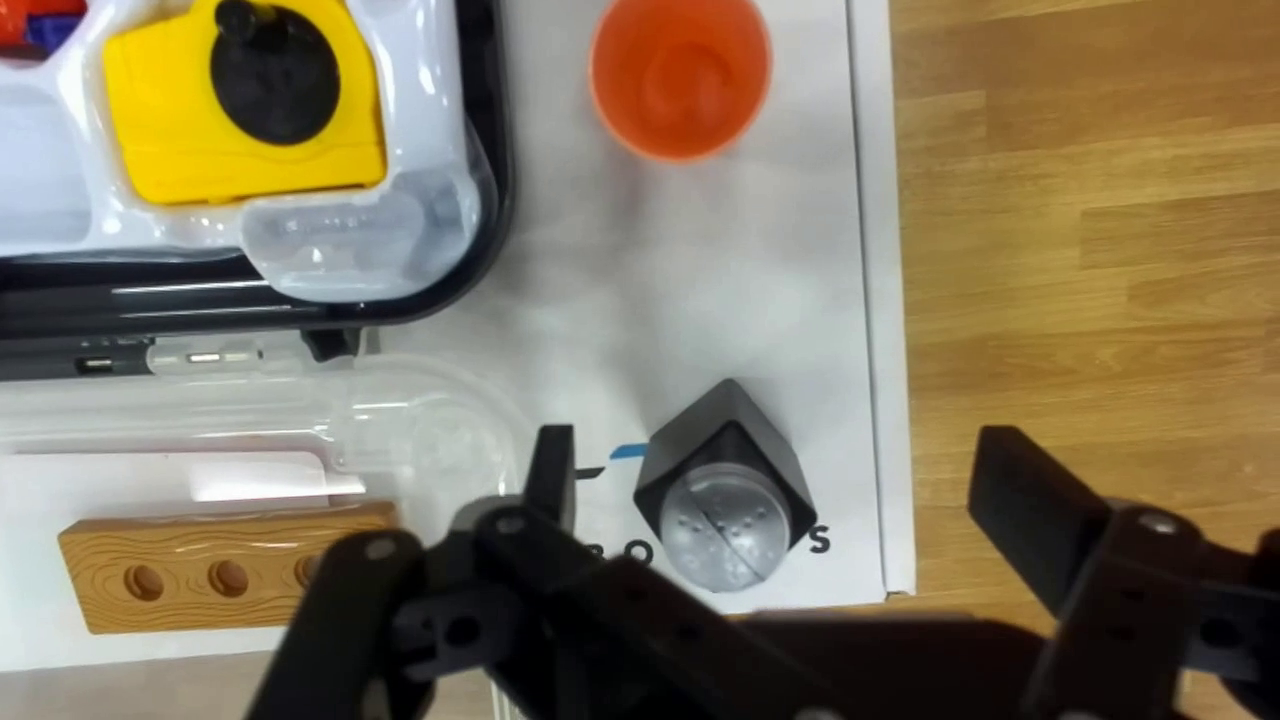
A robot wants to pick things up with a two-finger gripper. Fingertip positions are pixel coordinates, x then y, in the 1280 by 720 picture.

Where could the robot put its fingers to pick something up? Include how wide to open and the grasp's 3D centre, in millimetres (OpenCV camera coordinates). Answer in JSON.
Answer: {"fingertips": [[605, 505], [843, 459]], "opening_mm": 66, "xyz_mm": [22, 32, 199]}

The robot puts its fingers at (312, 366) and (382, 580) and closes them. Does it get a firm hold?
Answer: No

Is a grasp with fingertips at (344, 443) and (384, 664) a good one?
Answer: No

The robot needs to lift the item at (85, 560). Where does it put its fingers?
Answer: [[222, 481], [260, 645]]

